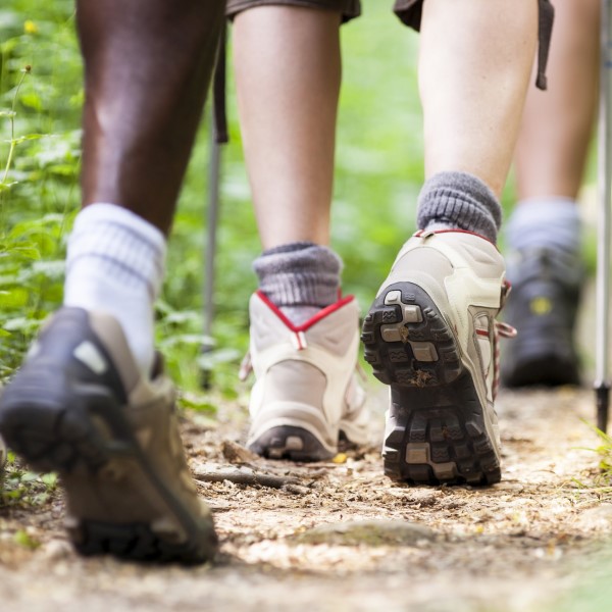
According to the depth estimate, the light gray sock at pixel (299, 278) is 1.5 m from the camera.
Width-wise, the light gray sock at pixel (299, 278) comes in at 0.1 m.
